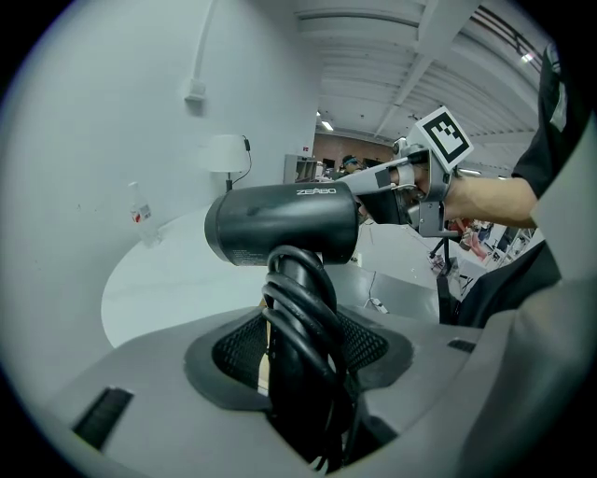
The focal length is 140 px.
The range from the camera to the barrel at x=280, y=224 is 4 inches.
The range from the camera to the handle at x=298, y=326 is 3 inches.
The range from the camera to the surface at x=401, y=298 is 47 inches.
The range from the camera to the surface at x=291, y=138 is 50 inches.
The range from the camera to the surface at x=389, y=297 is 47 inches.
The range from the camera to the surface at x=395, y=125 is 116 inches.
